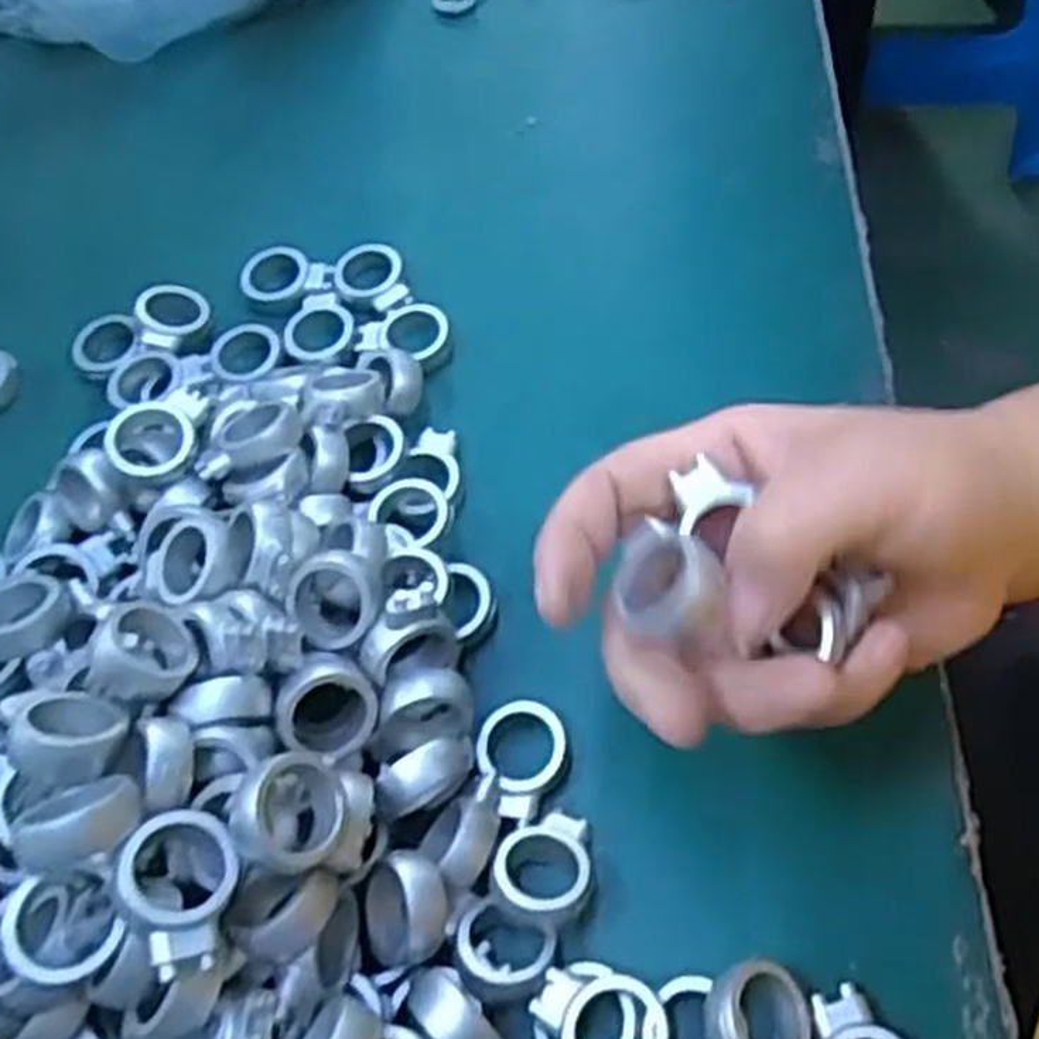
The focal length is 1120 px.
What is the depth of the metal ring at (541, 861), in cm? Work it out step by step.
Opposite edges: (556, 811), (556, 925)
Actual span ≈ 3.1 cm
Span in the image = 925 − 811 = 114 px
Depth = focal length × actual span ÷ span in the image = 1120 × 3.1 ÷ 114 = 30.5 cm
